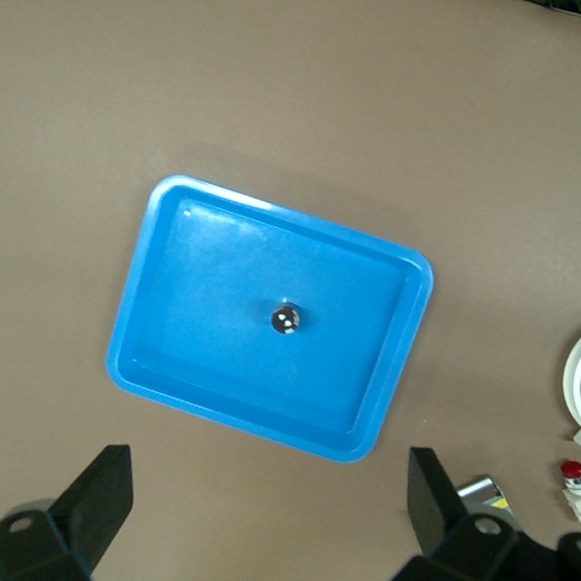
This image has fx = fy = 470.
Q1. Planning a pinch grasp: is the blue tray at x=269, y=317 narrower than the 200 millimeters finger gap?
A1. Nope.

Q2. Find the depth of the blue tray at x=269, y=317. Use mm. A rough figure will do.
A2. 570 millimeters.

